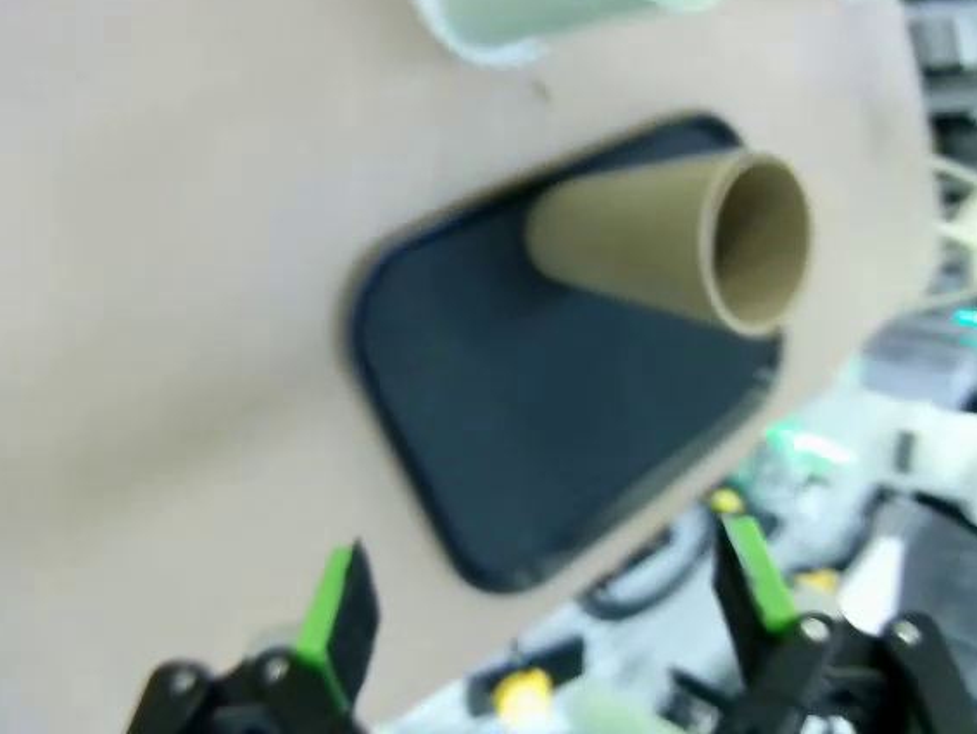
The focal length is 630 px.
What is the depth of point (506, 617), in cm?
42.9
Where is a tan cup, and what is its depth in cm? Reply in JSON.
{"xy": [703, 240], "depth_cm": 25.9}
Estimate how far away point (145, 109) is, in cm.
27.0
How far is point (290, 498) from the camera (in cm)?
34.0
